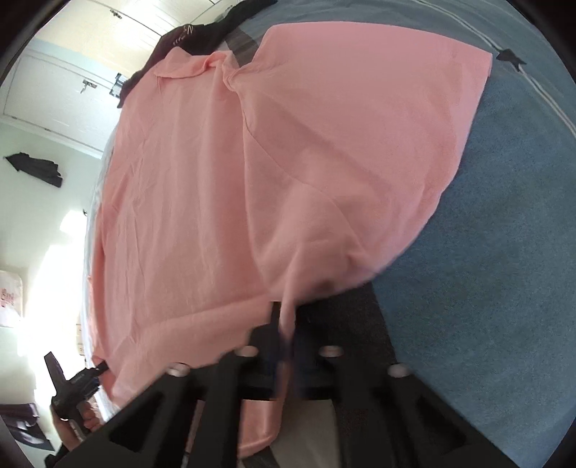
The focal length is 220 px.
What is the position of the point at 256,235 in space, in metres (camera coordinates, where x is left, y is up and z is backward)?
(0.020, 0.009, -0.139)

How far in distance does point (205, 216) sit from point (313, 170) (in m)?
0.097

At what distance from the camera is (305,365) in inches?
2.89

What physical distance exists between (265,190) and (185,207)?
0.098m

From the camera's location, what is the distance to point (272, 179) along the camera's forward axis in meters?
0.137

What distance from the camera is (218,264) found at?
0.158m

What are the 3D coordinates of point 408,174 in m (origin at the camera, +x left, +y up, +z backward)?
(-0.066, 0.041, -0.105)

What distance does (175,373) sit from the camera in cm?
6.3

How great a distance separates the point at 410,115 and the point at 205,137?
0.597 feet

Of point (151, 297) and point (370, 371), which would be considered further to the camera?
point (151, 297)

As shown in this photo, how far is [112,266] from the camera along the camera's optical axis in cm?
28.8

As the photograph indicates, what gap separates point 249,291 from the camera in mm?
146

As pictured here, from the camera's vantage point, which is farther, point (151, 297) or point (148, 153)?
point (148, 153)

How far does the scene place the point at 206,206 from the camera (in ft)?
0.567

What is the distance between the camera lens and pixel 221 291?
15.4 cm

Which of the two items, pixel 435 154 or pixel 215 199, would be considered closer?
pixel 435 154

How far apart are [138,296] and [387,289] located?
0.259 metres
